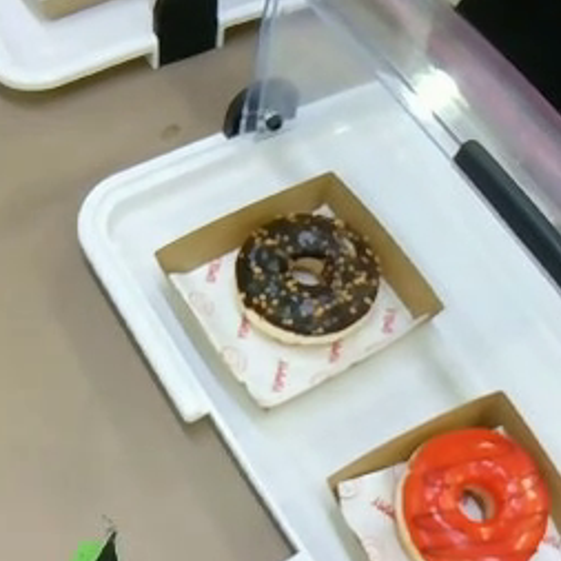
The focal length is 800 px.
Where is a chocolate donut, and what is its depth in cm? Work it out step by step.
Pixel: (309, 273)
Endpoints: (236, 278), (380, 278)
Size in pixels = 380 - 236 = 144 px
Physical size ≈ 9.2 cm
Distance = focal length · physical size / size in pixels = 800 · 9.2 / 144 = 51.1 cm
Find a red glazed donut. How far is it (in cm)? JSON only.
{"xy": [462, 464], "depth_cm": 45.7}
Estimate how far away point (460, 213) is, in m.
0.59
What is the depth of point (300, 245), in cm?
51.8
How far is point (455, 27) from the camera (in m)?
0.43
